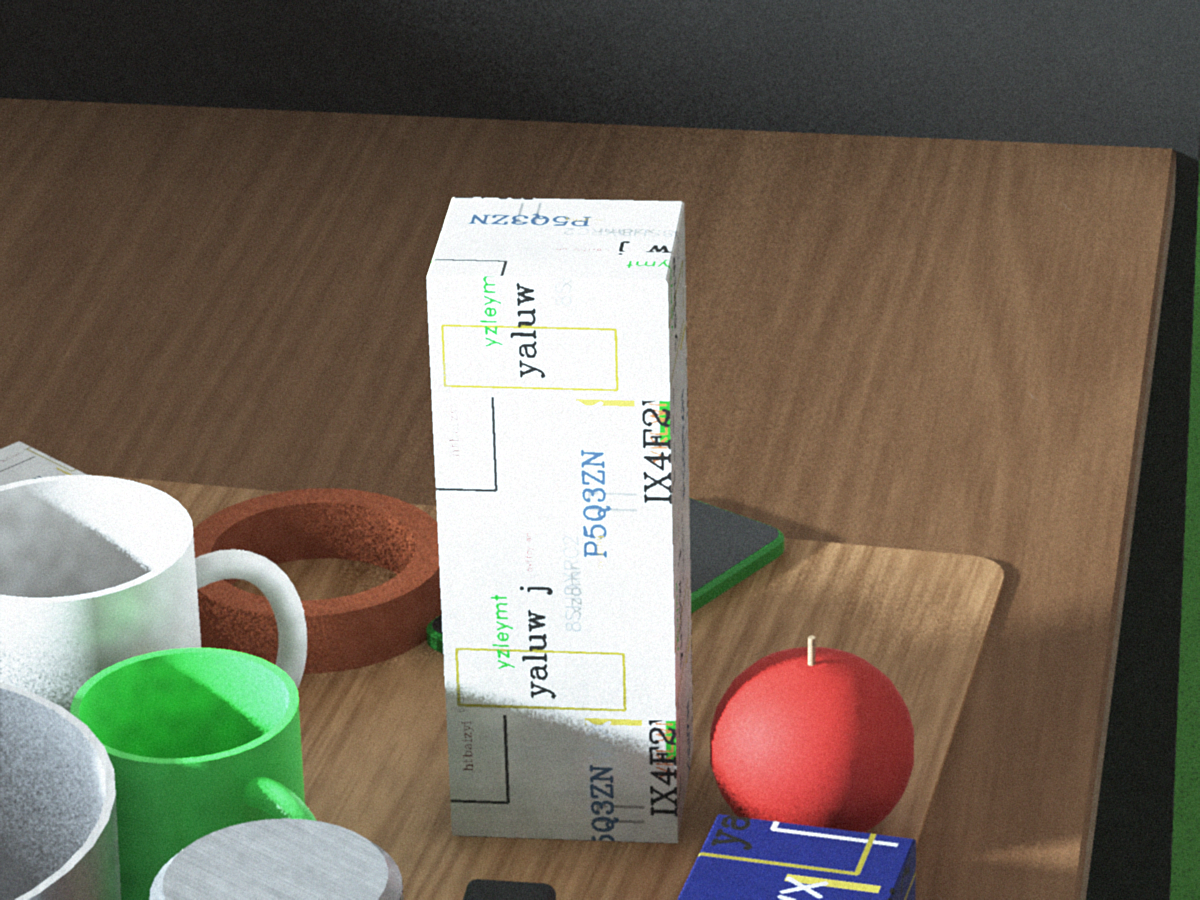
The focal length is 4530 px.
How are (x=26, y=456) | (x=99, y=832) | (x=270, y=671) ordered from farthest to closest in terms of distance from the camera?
1. (x=26, y=456)
2. (x=270, y=671)
3. (x=99, y=832)

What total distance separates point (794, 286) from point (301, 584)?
32.5cm

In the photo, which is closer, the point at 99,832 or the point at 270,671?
the point at 99,832

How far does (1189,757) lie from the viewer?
3149 millimetres

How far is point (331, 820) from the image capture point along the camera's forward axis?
155.4 centimetres

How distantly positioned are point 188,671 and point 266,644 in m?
0.151

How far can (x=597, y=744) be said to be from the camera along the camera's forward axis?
1.520 m

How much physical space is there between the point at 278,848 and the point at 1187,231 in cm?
84.8

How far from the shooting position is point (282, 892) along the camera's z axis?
131.6 centimetres

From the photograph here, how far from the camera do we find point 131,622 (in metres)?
1.491

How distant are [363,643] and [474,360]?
0.214m

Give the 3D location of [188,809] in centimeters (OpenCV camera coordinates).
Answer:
(-13.0, 11.4, 143.3)

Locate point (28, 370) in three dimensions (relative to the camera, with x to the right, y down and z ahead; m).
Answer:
(-0.237, -0.033, 1.879)

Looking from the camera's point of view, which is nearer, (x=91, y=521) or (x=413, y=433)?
(x=91, y=521)

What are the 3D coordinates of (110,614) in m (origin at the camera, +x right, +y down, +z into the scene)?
(-0.160, 0.054, 1.485)

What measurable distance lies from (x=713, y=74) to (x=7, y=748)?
2.343ft

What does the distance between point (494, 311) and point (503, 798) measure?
18.3 cm

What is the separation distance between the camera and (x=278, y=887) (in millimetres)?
1318

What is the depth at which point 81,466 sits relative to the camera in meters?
1.800

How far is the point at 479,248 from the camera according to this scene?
146.4cm

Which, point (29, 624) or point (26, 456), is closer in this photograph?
point (29, 624)

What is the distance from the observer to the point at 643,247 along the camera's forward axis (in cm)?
146.2

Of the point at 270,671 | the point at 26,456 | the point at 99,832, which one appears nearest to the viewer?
the point at 99,832
